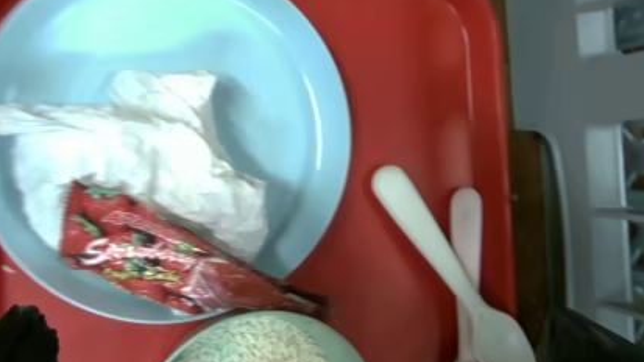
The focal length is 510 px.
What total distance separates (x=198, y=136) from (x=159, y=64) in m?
0.061

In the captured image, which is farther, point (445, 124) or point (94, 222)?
point (445, 124)

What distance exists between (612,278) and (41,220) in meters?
0.307

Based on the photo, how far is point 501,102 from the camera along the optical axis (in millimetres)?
320

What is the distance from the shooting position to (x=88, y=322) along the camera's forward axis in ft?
0.855

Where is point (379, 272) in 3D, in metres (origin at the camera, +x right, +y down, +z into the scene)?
(0.034, 0.055, 0.311)

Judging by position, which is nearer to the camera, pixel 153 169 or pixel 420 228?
pixel 153 169

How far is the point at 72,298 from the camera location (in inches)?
9.34

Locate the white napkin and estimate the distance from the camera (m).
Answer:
(134, 152), 0.219 m

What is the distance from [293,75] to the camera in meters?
0.281

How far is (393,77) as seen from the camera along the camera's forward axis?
0.309m

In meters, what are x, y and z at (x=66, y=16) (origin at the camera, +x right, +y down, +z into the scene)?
(-0.130, -0.083, 0.245)

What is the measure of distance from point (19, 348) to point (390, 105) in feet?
0.835

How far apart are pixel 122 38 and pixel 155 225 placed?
10.2cm

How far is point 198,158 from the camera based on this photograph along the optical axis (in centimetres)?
22.8

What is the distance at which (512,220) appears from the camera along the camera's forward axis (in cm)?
33.0

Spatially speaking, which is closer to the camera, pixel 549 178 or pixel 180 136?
pixel 180 136

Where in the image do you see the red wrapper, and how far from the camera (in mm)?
(164, 253), 240 mm

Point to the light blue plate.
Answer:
(264, 42)

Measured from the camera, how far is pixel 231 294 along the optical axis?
0.245 meters
